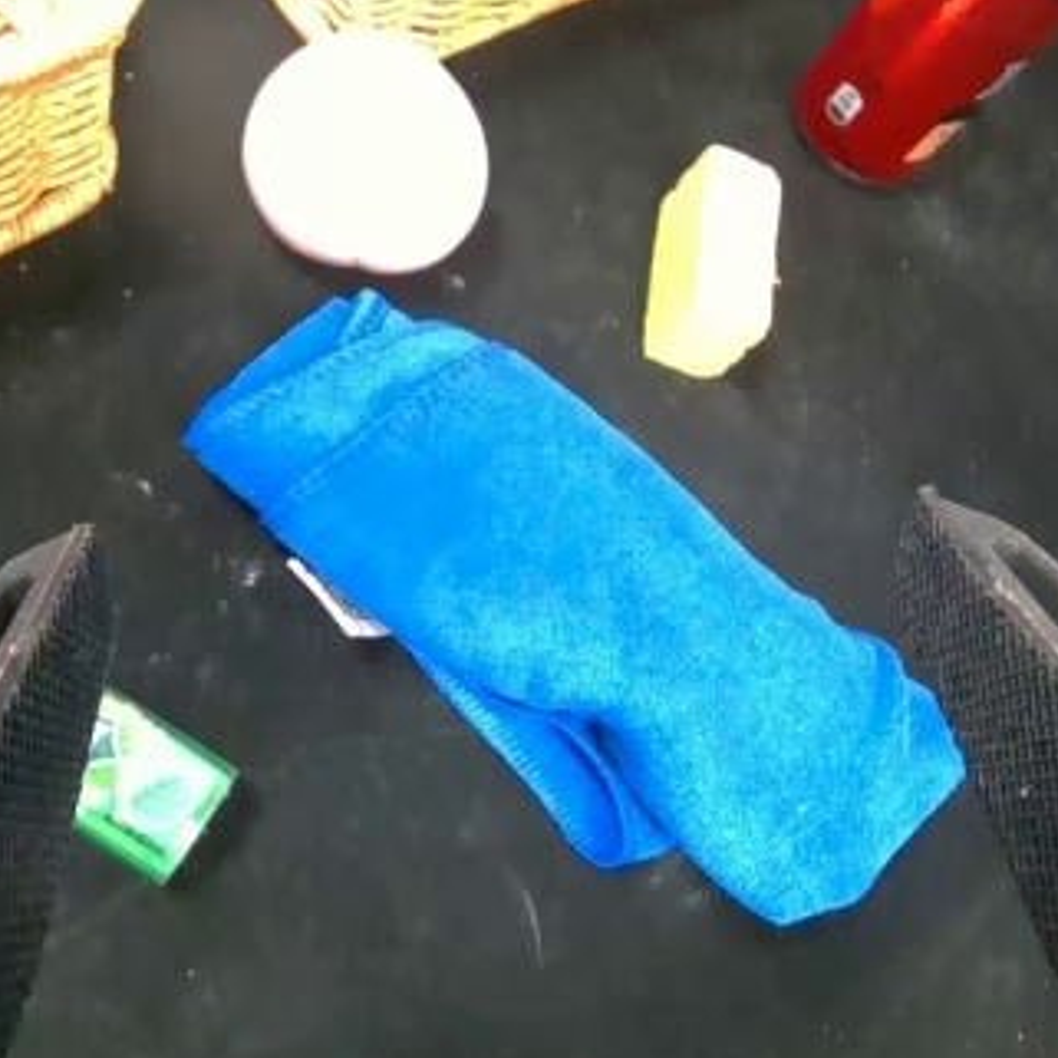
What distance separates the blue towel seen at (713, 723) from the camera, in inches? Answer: 9.7 in, roughly.
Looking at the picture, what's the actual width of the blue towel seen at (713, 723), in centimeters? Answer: Best guess: 8.1 cm.
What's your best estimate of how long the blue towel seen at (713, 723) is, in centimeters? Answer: I'd say 19.6 cm.
